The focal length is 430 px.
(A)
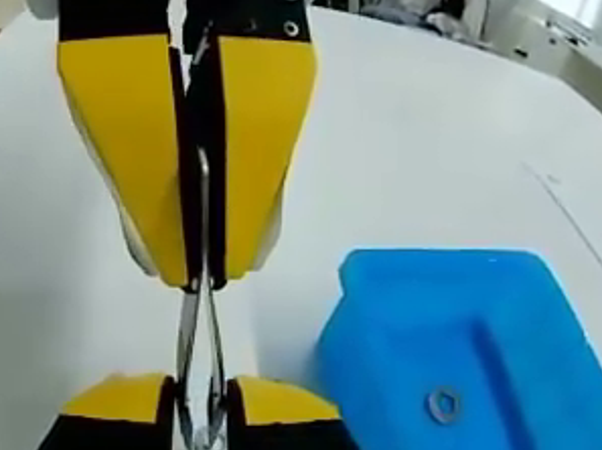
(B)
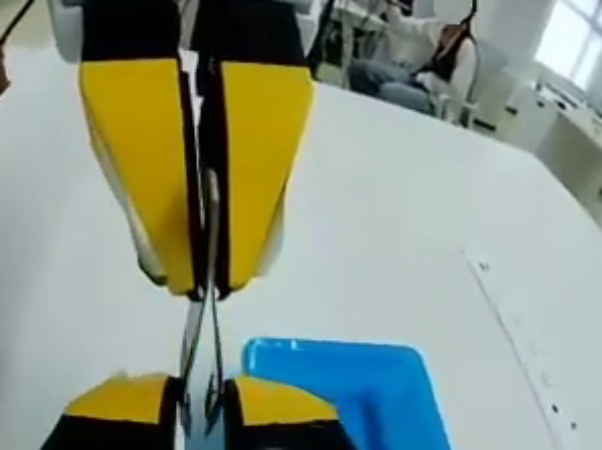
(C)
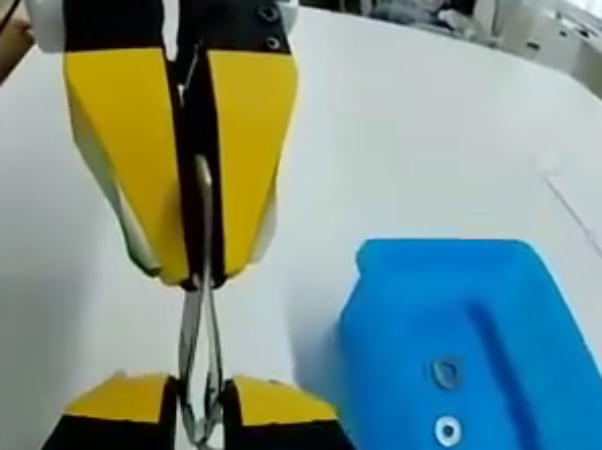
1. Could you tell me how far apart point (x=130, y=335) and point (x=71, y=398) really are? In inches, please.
1.7 inches
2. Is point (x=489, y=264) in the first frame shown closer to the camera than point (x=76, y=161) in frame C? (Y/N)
Y
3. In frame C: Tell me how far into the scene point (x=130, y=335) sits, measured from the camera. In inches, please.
7.6 inches
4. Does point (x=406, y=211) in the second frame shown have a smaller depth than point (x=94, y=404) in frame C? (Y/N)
N
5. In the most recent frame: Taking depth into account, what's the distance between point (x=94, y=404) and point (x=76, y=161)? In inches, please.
9.4 inches
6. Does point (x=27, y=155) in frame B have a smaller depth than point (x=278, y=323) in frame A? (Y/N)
N
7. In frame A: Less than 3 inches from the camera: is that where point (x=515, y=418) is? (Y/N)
N
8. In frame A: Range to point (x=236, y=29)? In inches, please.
3.0 inches
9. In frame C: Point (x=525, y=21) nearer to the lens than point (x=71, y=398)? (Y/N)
N
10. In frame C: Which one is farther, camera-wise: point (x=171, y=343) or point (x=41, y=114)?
point (x=41, y=114)
